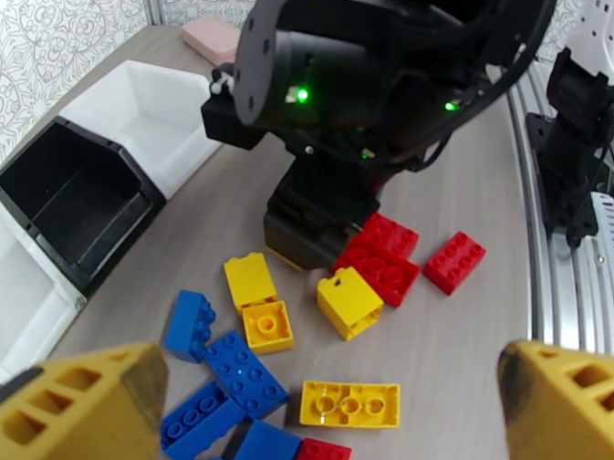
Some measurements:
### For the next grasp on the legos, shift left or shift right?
I'd say right.

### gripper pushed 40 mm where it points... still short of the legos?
yes

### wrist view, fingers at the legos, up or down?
Looks like down.

